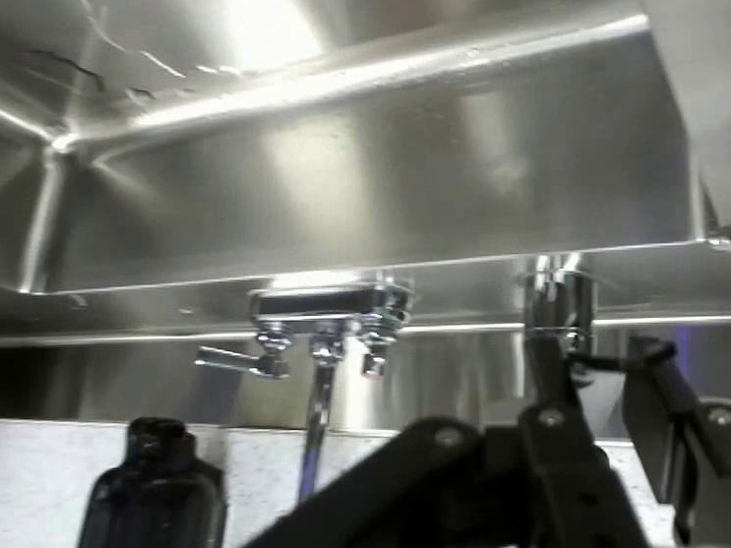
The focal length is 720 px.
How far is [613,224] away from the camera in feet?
1.41

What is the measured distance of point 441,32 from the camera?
0.52m

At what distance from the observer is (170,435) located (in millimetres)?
700

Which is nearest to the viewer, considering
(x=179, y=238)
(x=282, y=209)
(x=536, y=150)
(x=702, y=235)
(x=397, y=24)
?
(x=702, y=235)

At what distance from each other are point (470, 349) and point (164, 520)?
1.030 feet

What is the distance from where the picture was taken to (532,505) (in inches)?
4.19

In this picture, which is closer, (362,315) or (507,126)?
(507,126)

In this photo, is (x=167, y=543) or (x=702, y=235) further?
(x=167, y=543)

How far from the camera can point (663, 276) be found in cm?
46.2

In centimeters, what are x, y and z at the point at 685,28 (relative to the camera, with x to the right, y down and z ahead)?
(10.6, -8.2, 23.1)

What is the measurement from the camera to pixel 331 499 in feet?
0.34

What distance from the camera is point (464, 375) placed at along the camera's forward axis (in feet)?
2.00

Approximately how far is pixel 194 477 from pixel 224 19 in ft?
1.32

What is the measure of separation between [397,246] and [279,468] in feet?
0.96

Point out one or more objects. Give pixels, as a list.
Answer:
- spoon (603, 362)

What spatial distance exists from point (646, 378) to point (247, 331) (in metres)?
0.62

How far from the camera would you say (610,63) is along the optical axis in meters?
0.46

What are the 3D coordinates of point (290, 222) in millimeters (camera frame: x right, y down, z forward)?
(-57, -40, 585)
